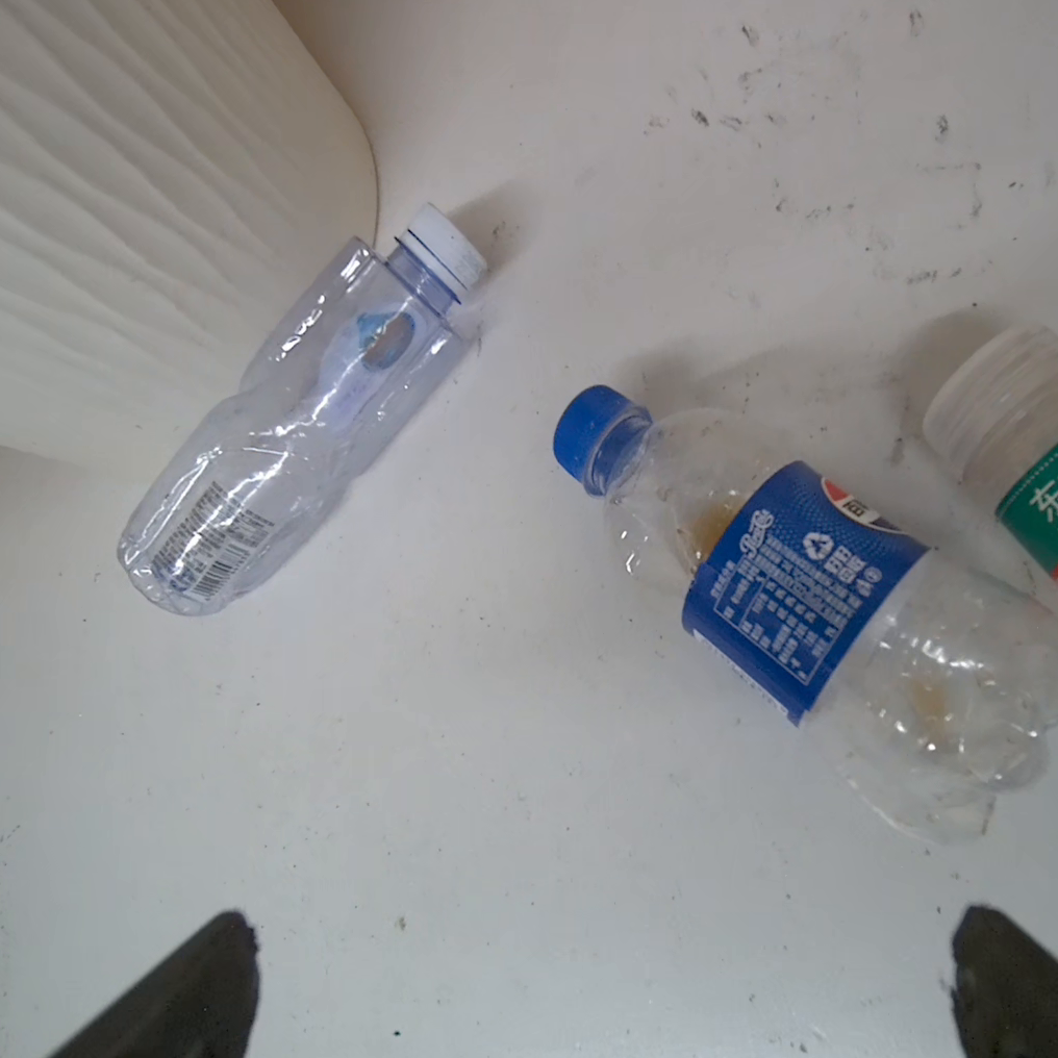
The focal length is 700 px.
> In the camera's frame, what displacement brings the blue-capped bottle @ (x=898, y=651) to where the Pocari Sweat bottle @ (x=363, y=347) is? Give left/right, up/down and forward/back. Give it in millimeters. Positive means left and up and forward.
159, 95, 100
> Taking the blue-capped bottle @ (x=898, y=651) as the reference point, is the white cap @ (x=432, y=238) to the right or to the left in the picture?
left
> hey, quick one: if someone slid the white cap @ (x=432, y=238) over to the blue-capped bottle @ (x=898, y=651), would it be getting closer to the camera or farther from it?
closer
